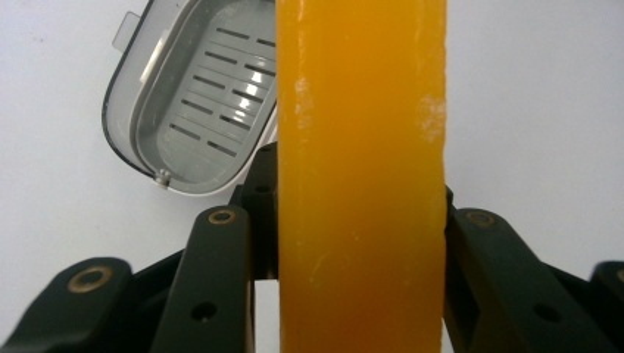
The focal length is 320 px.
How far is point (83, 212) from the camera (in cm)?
22.1
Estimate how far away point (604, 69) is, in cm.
20.9
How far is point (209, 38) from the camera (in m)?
0.197
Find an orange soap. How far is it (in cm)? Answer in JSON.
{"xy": [362, 55], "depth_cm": 6.7}
